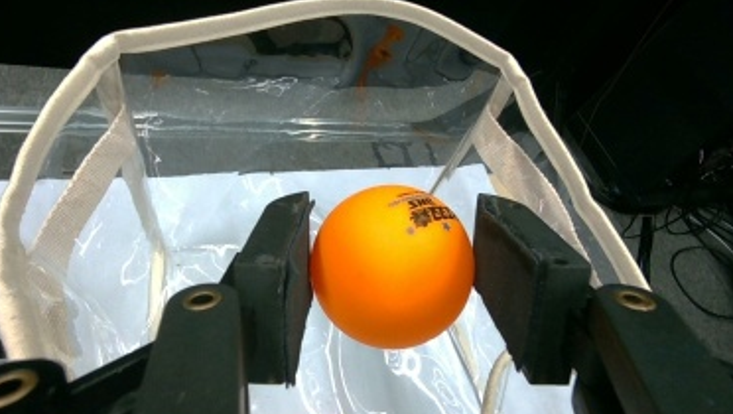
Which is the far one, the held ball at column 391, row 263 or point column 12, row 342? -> point column 12, row 342
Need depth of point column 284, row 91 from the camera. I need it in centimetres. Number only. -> 28.4
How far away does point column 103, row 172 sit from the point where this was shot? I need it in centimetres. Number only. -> 19.5
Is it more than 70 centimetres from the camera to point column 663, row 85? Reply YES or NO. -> YES
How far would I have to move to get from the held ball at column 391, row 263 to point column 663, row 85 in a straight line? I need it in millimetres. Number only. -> 1444
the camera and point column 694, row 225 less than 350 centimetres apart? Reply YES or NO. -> YES
